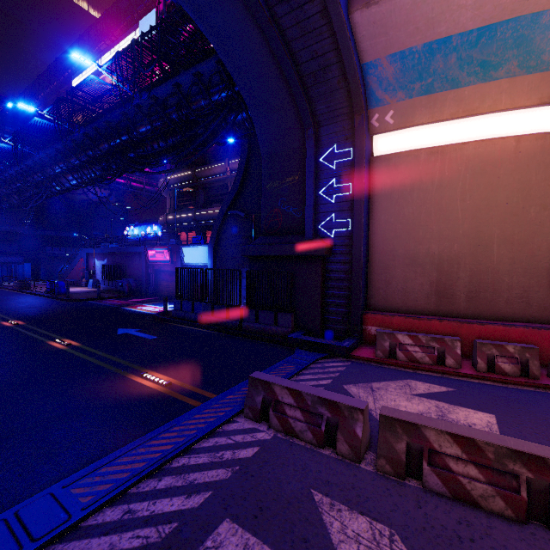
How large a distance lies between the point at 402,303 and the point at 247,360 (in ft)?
21.0

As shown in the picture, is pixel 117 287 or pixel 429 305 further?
pixel 117 287

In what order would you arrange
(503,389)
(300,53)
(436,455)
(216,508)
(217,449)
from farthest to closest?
1. (300,53)
2. (503,389)
3. (217,449)
4. (436,455)
5. (216,508)

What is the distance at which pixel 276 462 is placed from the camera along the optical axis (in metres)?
4.57

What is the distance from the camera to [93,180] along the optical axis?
24359 mm

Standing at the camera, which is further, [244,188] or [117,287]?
[117,287]

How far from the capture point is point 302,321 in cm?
1203

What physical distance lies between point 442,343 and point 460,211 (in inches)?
189

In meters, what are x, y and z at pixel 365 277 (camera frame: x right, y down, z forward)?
(3.69, 0.09, 11.20)

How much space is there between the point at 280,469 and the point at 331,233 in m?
9.00

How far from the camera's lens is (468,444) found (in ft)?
12.9

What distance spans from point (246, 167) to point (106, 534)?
17500 mm

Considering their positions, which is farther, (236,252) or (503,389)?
(236,252)

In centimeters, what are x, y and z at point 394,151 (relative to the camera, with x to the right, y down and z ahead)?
(488, -502, 1119)

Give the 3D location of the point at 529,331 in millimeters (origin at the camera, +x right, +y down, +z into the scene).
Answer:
(8216, 1815, 8867)

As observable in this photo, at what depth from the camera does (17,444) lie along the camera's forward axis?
16.1 feet

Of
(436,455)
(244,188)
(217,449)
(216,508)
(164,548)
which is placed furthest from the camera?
(244,188)

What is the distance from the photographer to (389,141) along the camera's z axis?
11.2 meters

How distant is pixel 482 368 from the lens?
8211 mm

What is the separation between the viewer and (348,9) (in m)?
8.48

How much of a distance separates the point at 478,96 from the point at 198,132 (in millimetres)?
13390

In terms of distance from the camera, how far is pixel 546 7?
755 cm

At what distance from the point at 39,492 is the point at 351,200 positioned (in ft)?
37.5
